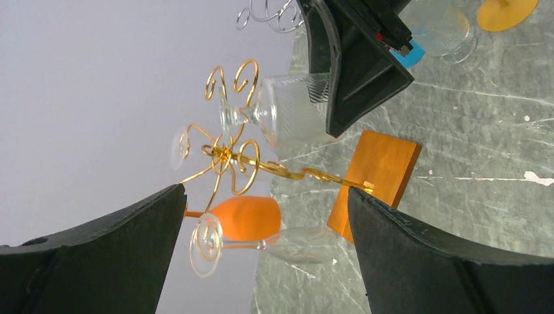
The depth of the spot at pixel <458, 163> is 43.3 cm.
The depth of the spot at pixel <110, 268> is 8.4 cm.
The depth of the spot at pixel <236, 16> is 77.0 cm.
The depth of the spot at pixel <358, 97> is 23.2 cm.
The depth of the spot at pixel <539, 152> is 35.9 cm.
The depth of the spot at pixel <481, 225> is 39.2 cm.
